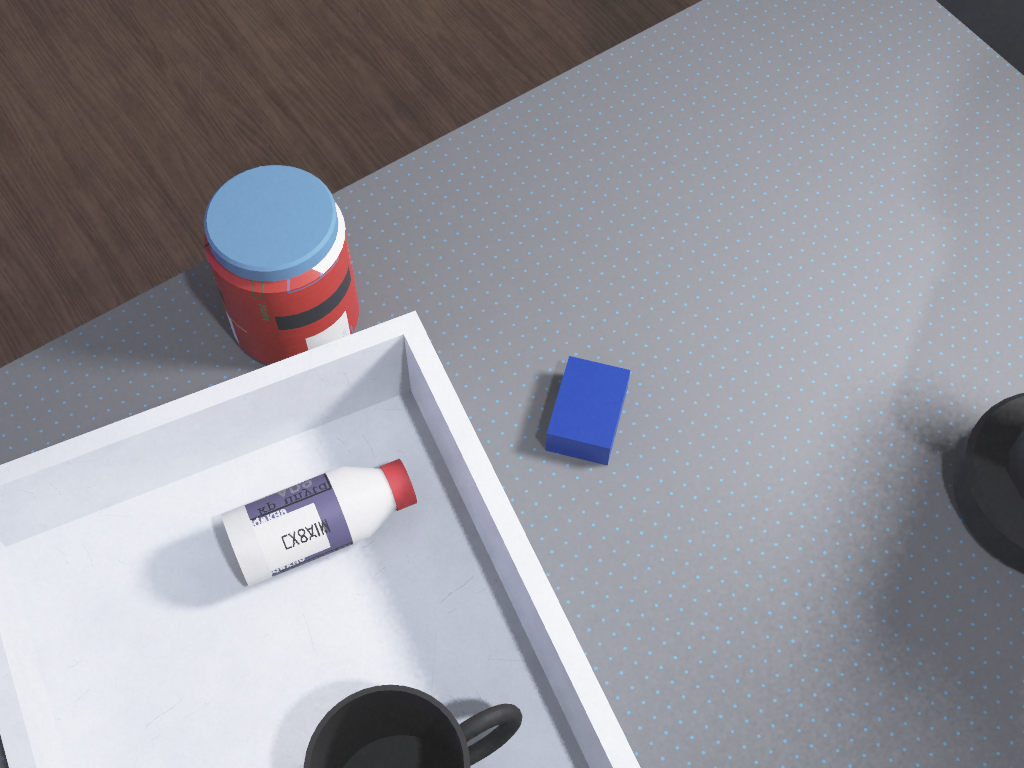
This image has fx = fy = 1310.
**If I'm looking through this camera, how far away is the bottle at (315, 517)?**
781 millimeters

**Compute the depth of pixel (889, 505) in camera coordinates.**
840 millimeters

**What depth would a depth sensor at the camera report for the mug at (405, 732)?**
753 millimeters

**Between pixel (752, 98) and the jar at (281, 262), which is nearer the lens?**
the jar at (281, 262)

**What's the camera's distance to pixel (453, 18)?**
2277 millimeters

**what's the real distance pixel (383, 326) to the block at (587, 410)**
142 millimeters

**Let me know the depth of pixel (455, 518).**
830 millimeters

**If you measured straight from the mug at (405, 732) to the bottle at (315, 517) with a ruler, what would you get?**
136 millimeters

